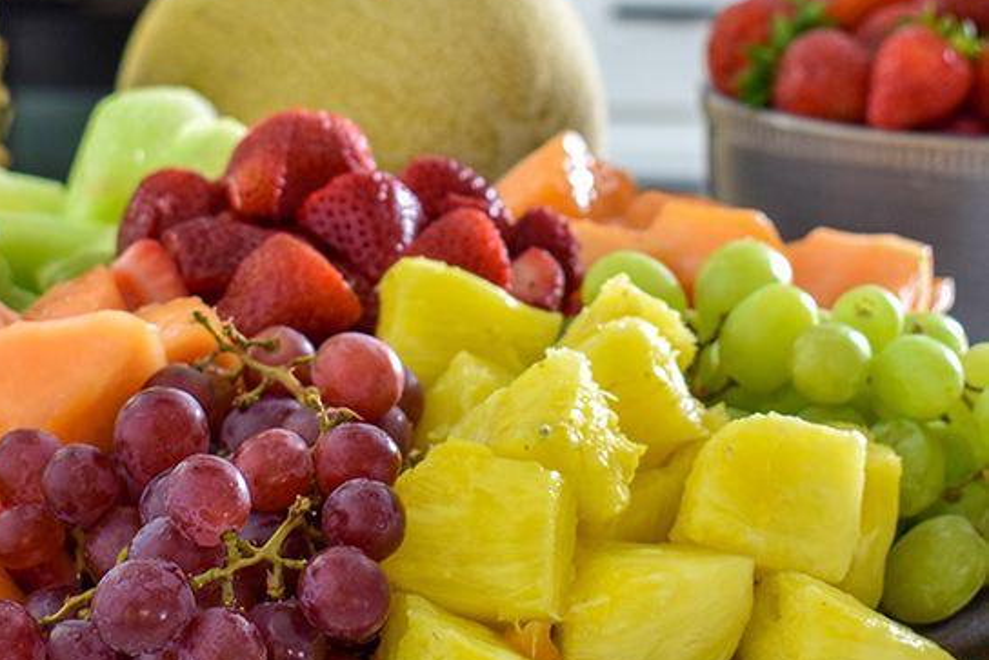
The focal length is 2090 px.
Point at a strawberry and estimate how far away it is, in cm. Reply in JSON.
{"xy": [291, 160], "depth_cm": 49.9}
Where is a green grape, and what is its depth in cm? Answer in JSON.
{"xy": [764, 335], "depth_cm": 44.6}
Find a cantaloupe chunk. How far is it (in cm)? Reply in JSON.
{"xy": [29, 388], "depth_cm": 41.9}
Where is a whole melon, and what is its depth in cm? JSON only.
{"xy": [377, 30], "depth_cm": 70.6}
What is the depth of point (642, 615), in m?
0.386
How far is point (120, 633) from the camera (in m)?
0.373
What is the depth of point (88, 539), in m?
0.408
